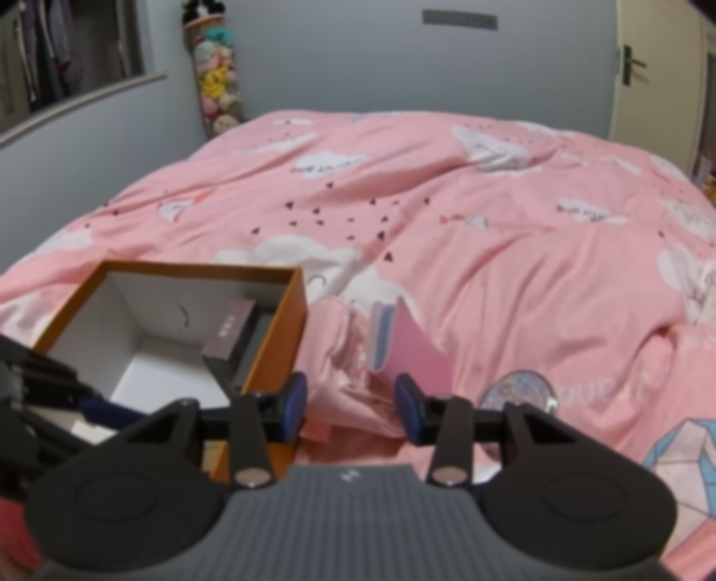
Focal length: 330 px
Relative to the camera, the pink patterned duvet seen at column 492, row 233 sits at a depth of 15.0 inches.
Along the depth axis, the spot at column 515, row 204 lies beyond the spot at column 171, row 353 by 8.0 inches.
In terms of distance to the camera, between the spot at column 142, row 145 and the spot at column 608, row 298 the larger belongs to the spot at column 142, row 145.
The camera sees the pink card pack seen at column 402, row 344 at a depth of 9.2 inches.
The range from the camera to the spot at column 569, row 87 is 52.9 inches.
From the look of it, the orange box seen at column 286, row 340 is 8.5 inches from the camera.
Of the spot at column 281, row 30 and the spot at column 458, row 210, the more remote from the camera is the spot at column 281, row 30.
